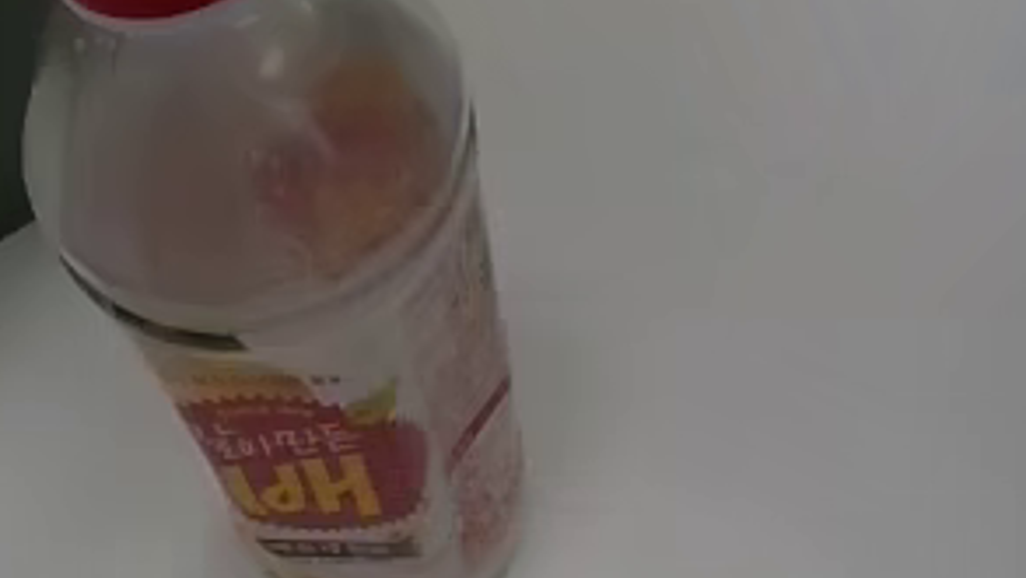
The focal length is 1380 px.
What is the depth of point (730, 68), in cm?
38.1
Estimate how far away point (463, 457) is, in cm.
26.7
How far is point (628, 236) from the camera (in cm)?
36.0
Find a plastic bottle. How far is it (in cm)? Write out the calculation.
Position in the image: (278, 201)
Edges: (81, 286), (447, 39)
Size in the image = sqrt((447 - 81)^2 + (286 - 39)^2) = 442 px
Actual size: about 6.4 cm
Distance from the camera = focal length * actual size / size in the image = 1380 * 6.4 / 442 = 20.0 cm
